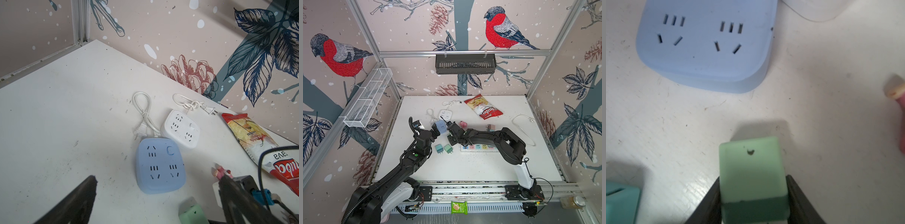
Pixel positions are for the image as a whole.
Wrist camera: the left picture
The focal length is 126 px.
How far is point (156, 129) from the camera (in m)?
0.30
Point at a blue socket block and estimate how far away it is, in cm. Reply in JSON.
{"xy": [159, 166], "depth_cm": 24.6}
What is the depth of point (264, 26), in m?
0.39
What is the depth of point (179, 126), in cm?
33.3
